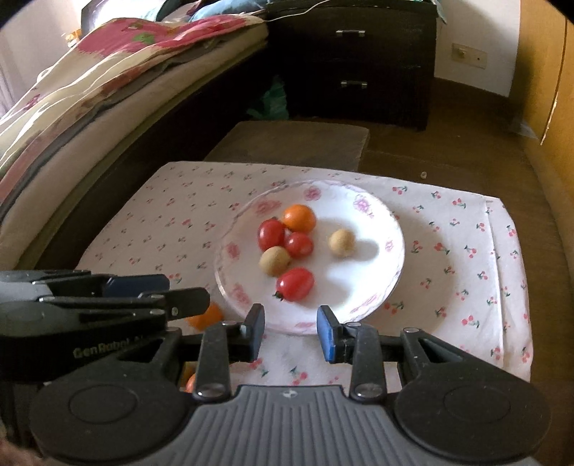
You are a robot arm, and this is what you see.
What distance is pixel (354, 259) from the camera at, in centimeters? 26.9 centimeters
How far is it from pixel (384, 256) over to pixel (195, 303), in centimeters? 17.7 centimeters
Which one is closer up, pixel (476, 293) or pixel (122, 136)? Pixel (476, 293)
camera to pixel (195, 303) distance pls
Give it in centimeters. 17.3 centimeters
Would you say pixel (384, 256) or pixel (120, 93) is farther from the camera? Pixel (120, 93)
In the actual world, pixel (354, 259) is how far from pixel (122, 136), in centimeters? 44.7 centimeters
What's the camera depth reading for pixel (239, 216), in centimeters? 29.9 centimeters
How far from pixel (239, 216) is pixel (476, 293), in centimeters? 27.3 centimeters
